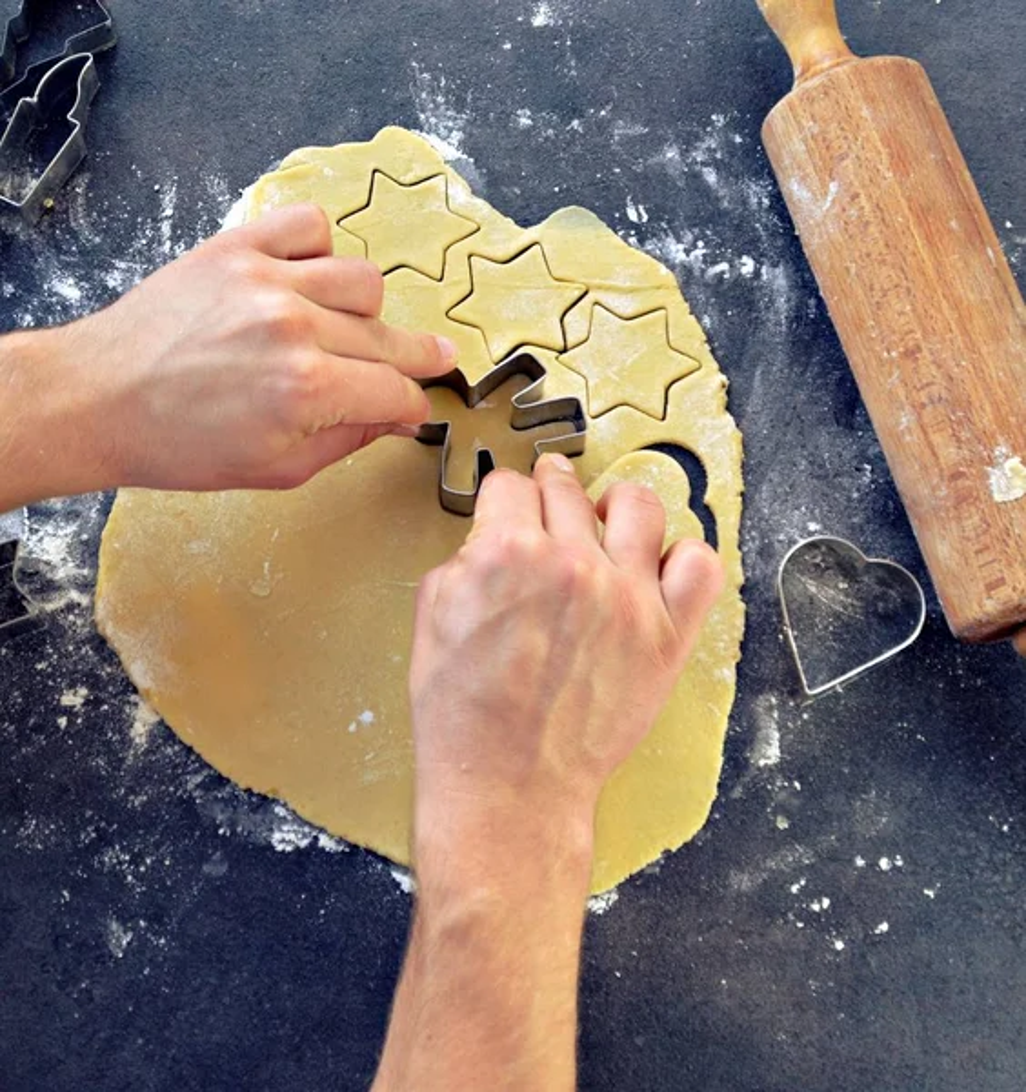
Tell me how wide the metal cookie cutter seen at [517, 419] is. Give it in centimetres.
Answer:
6
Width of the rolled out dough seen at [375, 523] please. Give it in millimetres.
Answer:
240
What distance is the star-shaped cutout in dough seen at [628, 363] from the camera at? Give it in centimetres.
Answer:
56
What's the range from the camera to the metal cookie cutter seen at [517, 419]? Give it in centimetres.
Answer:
55
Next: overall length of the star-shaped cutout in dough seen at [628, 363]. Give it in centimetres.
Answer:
5
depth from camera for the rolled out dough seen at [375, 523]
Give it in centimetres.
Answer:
54
